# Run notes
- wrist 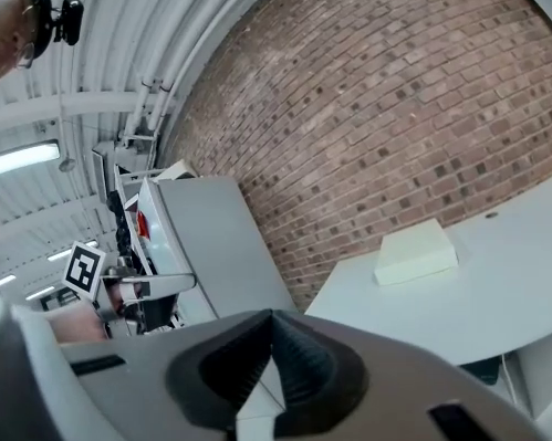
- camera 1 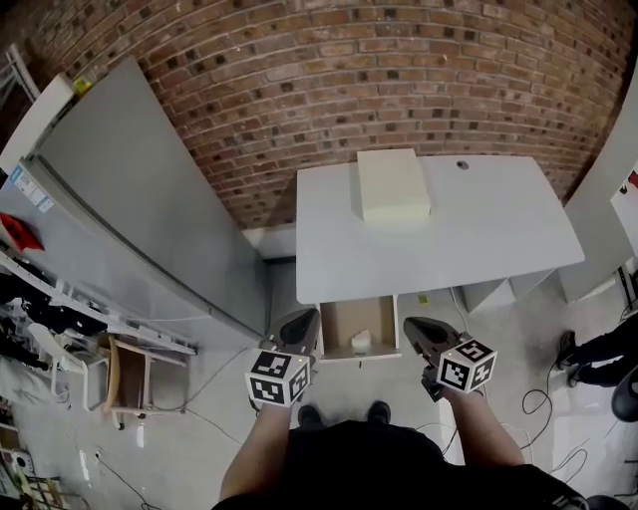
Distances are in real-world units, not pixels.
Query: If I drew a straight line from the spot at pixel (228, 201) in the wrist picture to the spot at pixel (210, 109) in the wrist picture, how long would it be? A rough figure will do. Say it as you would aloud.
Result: Eighty-three centimetres
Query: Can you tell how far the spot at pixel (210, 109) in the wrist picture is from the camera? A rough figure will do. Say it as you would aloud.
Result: One hundred fifteen centimetres
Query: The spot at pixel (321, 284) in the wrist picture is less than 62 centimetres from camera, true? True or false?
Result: False
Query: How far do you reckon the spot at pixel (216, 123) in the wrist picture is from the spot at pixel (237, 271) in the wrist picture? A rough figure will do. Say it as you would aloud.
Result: One hundred ten centimetres
